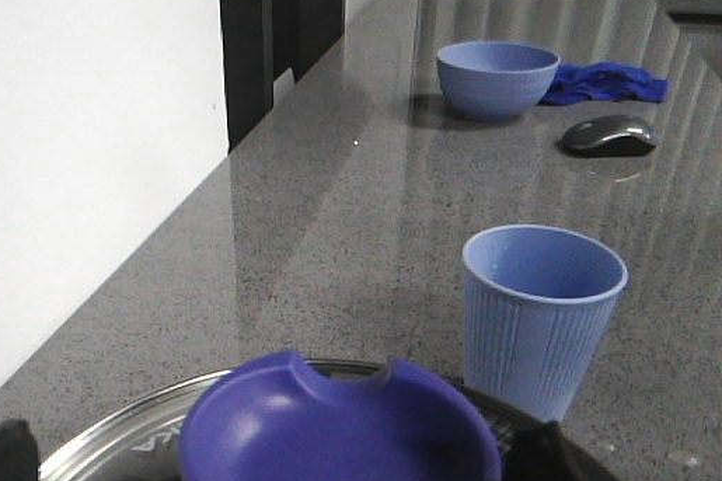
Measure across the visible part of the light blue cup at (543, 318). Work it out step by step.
True size ≈ 7.5 cm
Opposite edges: (464, 282), (597, 343)
Size in pixels = √((597 − 464)² + (343 − 282)²) = 146 px
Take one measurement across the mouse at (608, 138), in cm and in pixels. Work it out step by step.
True size ≈ 4.5 cm
Opposite edges: (608, 115), (608, 156)
Size in pixels = 156 − 115 = 41 px
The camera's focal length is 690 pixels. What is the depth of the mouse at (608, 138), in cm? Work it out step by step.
Depth = focal length × true size / size in pixels = 690 × 4.5 / 41 = 75.7 cm
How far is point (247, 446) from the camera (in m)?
0.142
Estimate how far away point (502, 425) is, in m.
0.215
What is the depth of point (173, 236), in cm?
60.7
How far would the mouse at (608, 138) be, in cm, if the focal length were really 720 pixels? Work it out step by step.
Depth = focal length × true size / size in pixels = 720 × 4.5 / 41 = 79.0 cm
